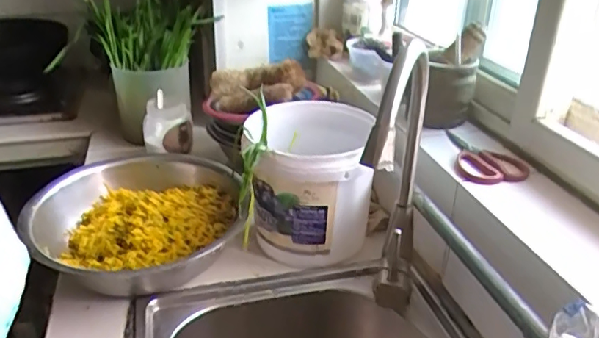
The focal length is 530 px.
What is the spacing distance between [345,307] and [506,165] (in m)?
0.296

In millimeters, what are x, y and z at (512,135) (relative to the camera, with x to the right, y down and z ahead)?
(313, -49, 780)

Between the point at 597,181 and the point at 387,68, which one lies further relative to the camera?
the point at 387,68

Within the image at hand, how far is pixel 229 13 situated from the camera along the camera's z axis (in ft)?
3.739

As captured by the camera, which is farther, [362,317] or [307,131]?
[307,131]

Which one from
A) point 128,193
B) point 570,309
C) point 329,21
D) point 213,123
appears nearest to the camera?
point 570,309

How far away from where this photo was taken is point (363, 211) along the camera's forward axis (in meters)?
0.862

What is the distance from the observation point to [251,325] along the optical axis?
2.496ft

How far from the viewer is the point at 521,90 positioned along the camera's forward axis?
769 millimetres

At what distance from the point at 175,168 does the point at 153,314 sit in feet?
0.895

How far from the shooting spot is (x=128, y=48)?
113.4 centimetres

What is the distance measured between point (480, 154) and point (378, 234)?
8.78 inches

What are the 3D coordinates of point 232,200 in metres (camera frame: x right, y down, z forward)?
(-0.106, 0.050, 0.832)

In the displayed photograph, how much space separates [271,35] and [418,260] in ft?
1.889

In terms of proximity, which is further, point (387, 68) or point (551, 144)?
point (387, 68)

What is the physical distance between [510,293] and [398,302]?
188mm

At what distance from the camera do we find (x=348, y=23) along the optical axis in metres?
1.077

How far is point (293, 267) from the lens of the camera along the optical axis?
79.0cm

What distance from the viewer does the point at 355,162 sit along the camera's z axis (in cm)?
68.7

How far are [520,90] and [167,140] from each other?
64.4 centimetres

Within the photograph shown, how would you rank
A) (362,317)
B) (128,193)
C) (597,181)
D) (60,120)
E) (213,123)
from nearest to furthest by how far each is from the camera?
(597,181), (362,317), (128,193), (213,123), (60,120)

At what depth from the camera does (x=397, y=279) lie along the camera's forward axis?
661mm

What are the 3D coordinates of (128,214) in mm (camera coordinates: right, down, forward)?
(-243, 64, 752)
